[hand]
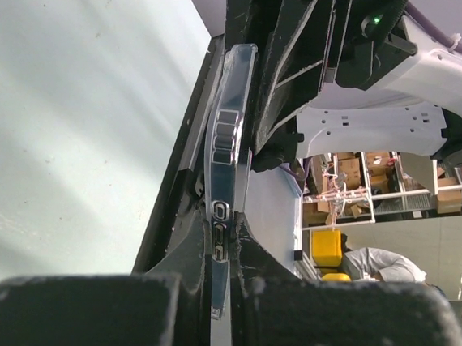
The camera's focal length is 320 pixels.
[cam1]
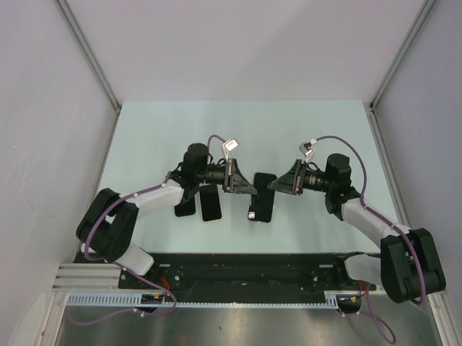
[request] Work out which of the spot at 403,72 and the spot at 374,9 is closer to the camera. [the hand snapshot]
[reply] The spot at 374,9 is nearer.
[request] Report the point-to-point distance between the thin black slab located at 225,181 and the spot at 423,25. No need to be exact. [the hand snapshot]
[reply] They're about 31 cm apart.
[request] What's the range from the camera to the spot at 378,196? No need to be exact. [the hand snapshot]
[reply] The spot at 378,196 sits about 363 cm away.
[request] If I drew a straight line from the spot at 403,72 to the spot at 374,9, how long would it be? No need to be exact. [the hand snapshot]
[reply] Best guess: 8 cm.
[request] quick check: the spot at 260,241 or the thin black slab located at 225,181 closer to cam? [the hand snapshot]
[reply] The thin black slab located at 225,181 is closest.
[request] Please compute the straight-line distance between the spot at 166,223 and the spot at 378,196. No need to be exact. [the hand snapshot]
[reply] ~369 cm
